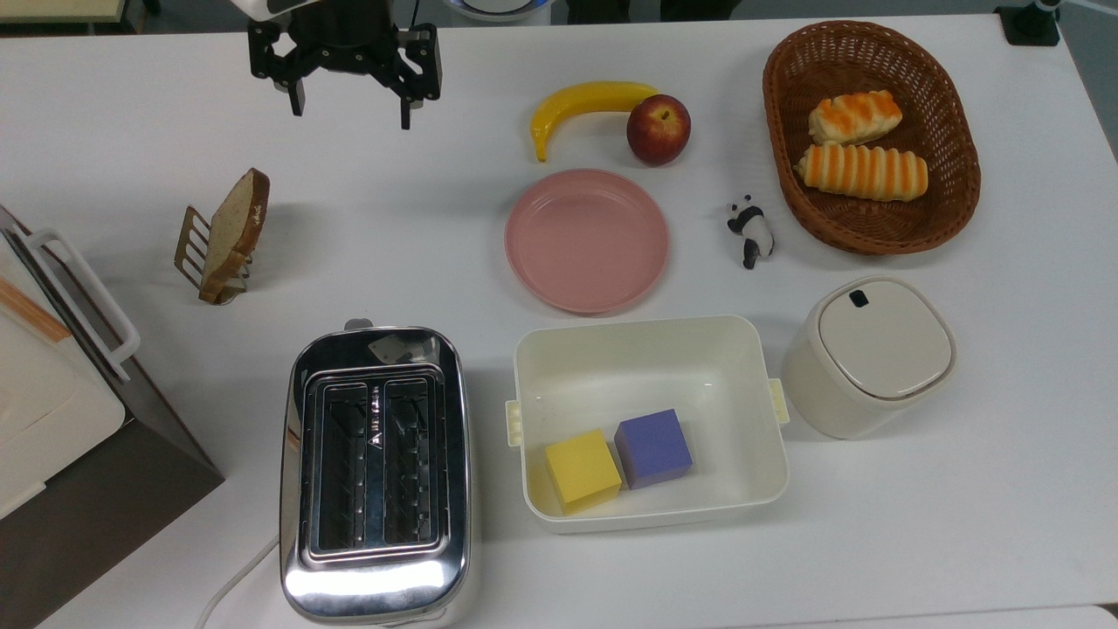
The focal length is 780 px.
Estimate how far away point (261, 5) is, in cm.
49.2
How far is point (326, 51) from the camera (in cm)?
60.5
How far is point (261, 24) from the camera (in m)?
0.594
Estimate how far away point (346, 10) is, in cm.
54.7
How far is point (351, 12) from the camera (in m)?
0.550
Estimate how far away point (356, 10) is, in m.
0.551
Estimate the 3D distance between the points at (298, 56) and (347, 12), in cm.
10.3
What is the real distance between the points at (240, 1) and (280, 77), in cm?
15.3
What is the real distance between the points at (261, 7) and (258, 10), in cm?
0.3
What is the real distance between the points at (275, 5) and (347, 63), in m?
0.129
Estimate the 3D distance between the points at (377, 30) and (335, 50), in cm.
5.3
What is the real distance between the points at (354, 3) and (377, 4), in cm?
2.1
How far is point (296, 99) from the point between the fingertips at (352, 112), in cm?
5.0
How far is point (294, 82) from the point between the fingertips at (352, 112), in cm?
5.8
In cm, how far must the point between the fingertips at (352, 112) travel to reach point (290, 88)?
5.9
